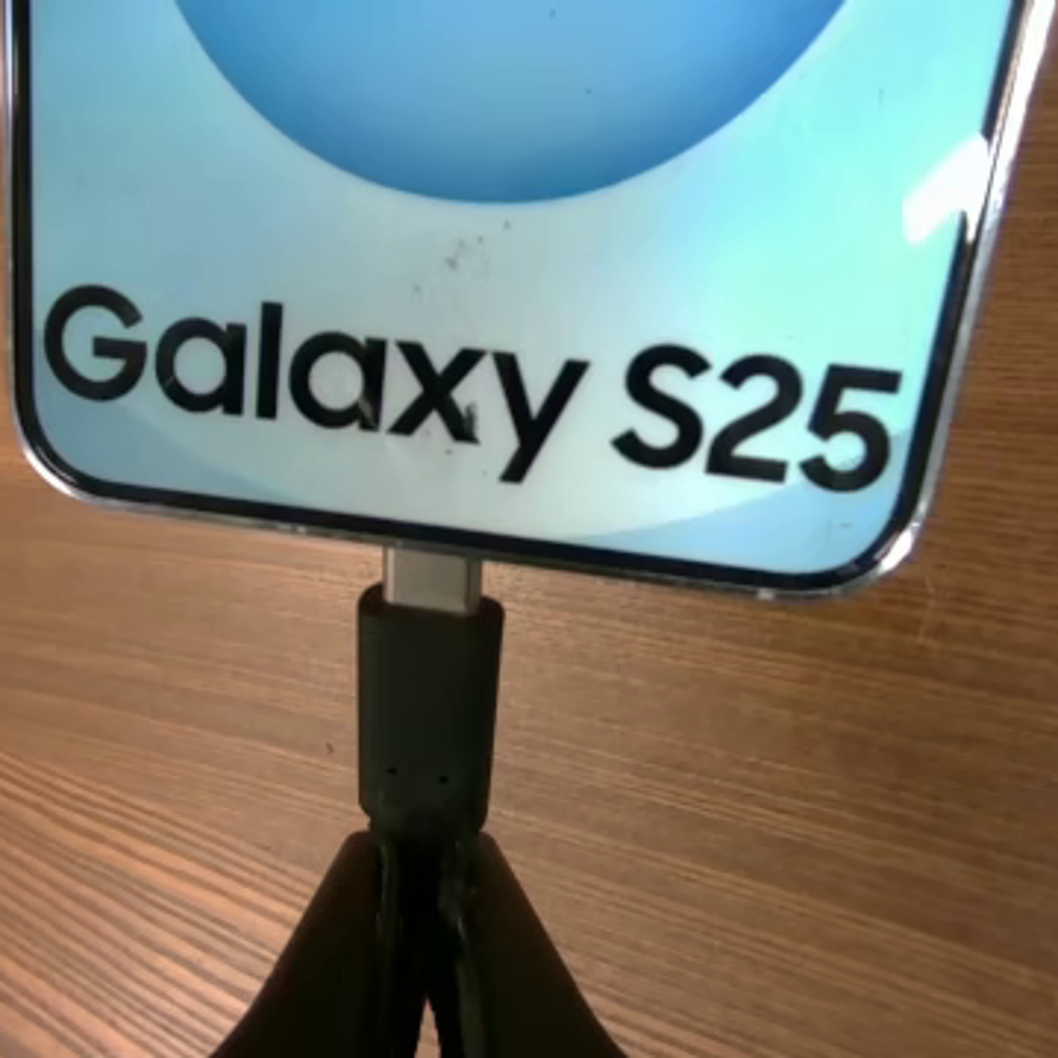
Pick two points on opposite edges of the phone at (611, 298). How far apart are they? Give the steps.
True span ≈ 7.1 cm
Endpoints: (13, 298), (977, 298)
Span in the image = 977 - 13 = 964 px
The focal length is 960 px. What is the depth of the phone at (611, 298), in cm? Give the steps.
Depth = focal length · true span / span in the image = 960 · 7.1 / 964 = 7.1 cm
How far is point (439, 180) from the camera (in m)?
0.068
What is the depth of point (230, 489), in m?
0.077
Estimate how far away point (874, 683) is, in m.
0.257
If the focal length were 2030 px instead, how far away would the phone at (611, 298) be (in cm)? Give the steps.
Depth = focal length · true span / span in the image = 2030 · 7.1 / 964 = 15.0 cm
